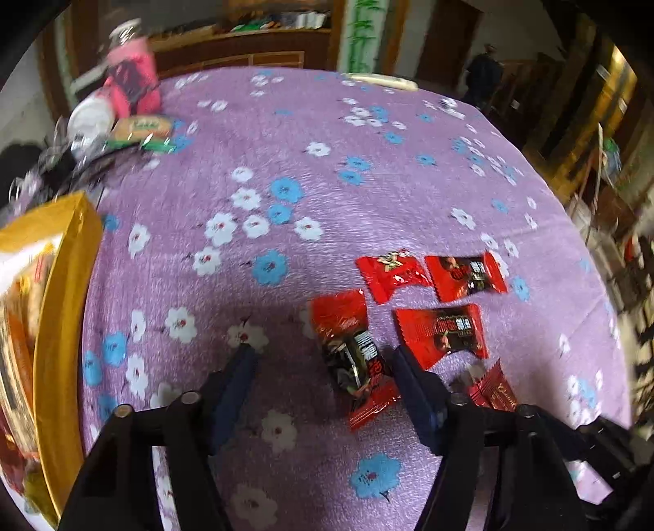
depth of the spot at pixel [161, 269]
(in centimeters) 13
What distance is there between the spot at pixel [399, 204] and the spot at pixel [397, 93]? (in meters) 0.31
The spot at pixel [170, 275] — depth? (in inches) 5
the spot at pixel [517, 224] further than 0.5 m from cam No.
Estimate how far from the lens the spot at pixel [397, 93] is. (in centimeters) 34
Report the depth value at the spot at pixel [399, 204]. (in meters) 0.19
